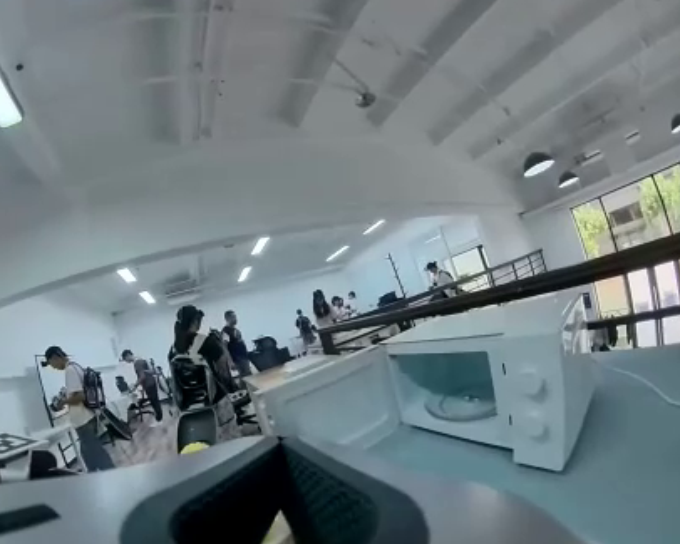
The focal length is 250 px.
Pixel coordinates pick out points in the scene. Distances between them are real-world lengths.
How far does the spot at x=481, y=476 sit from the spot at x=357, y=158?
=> Roughly 3.85 metres
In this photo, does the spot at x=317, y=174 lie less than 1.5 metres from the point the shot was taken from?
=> No
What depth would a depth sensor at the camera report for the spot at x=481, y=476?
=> Roughly 0.37 metres
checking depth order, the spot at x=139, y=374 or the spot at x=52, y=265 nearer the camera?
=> The spot at x=52, y=265
